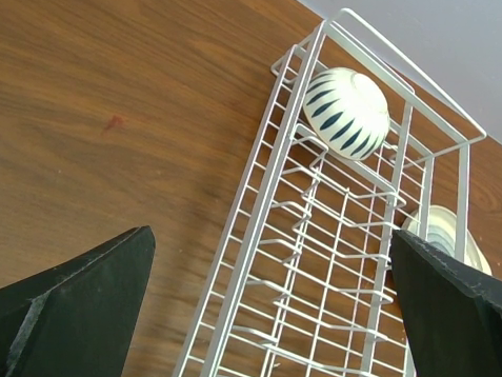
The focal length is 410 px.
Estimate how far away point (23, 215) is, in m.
0.32
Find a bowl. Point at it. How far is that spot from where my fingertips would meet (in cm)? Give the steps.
Where the fingertips would meet: at (270, 236), depth: about 14.8 cm
Bowl: at (344, 110), depth: about 42.1 cm
Ahead = object depth - fingertip depth = 42.1 - 14.8 = 27.3 cm
Right of the fingertips: about 6.1 cm
Down from the fingertips: about -8.5 cm
Distance = sqrt(ahead^2 + right^2 + down^2) = sqrt(27.3^2 + 6.1^2 + (-8.5)^2) = 29.2 cm
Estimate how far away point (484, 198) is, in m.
0.74
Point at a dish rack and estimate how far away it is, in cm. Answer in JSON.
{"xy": [317, 259], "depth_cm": 47.5}
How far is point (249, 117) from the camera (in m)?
0.48
